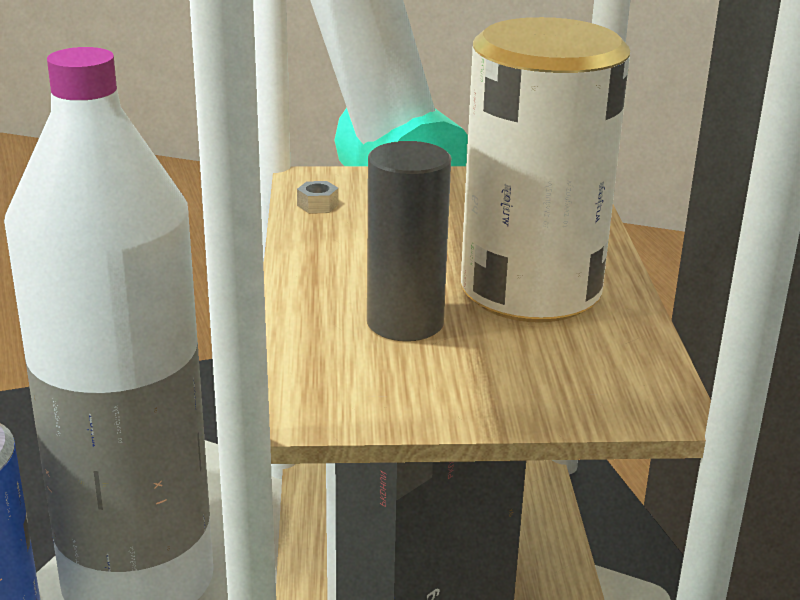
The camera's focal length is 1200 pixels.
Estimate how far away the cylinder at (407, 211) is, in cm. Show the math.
Actual size ≈ 8.5 cm
Endpoints: (406, 340), (409, 141)
Size in pixels = √((409 - 406)² + (340 - 141)²) = 199 px
Distance from the camera = focal length × actual size / size in pixels = 1200 × 8.5 / 199 = 51.3 cm
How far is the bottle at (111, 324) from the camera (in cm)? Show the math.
Actual size ≈ 8.5 cm
Endpoints: (21, 331), (195, 319)
Size in pixels = √((195 - 21)² + (331 - 319)²) = 174 px
Distance from the camera = focal length × actual size / size in pixels = 1200 × 8.5 / 174 = 58.6 cm
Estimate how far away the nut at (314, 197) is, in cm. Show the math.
Actual size ≈ 2.2 cm
Endpoints: (297, 197), (338, 197)
Size in pixels = 338 - 297 = 41 px
Distance from the camera = focal length × actual size / size in pixels = 1200 × 2.2 / 41 = 64.4 cm
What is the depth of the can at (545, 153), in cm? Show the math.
Actual size ≈ 13.2 cm
Endpoints: (537, 321), (552, 18)
Size in pixels = √((552 - 537)² + (321 - 18)²) = 303 px
Distance from the camera = focal length × actual size / size in pixels = 1200 × 13.2 / 303 = 52.3 cm
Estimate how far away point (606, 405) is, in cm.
48.2
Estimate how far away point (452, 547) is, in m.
0.57
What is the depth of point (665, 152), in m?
2.78
